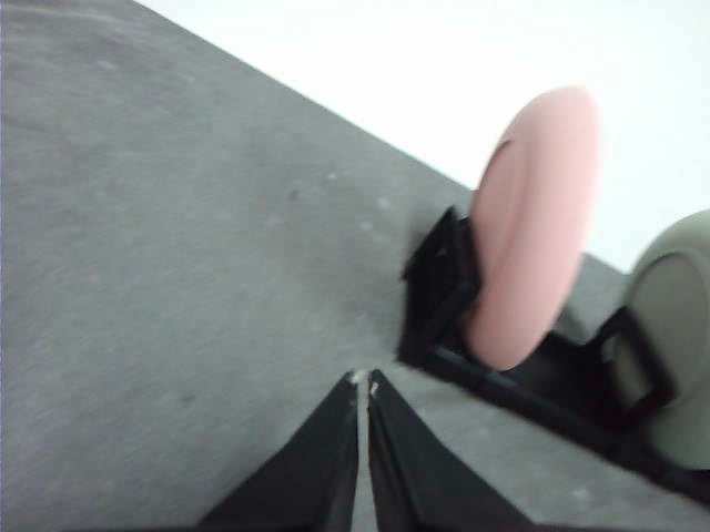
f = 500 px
The depth of the pink plate at (538, 221) is 28 cm.
The surface at (353, 129) appears at a camera distance of 70 cm.
The surface at (486, 72) appears at a camera distance of 67 cm.
The direct distance between the pink plate at (538, 221) and the surface at (128, 440) works out to 23 cm.
Judging by eye, the surface at (128, 440) is 22 cm from the camera.
Between the surface at (132, 188) and the surface at (592, 282), the one that comes first in depth is the surface at (132, 188).
The surface at (649, 130) appears at a camera distance of 69 cm.
The distance from the camera to the surface at (656, 198) is 74 cm.
